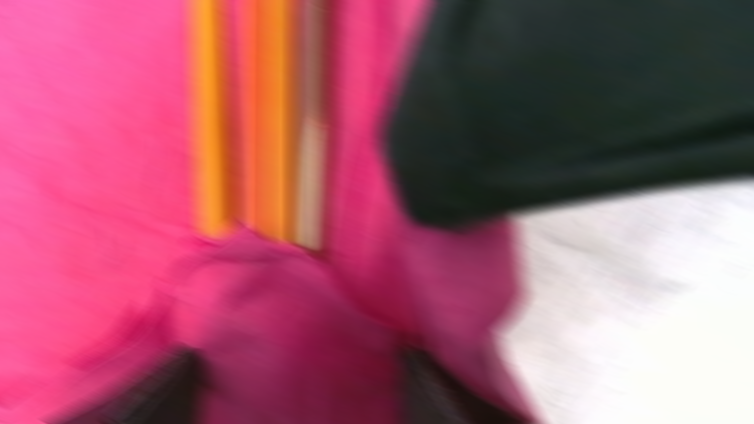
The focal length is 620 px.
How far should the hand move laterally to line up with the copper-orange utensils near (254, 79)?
12mm left
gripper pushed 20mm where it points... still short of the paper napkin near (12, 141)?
Yes
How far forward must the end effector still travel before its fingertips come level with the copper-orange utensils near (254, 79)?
Approximately 54mm
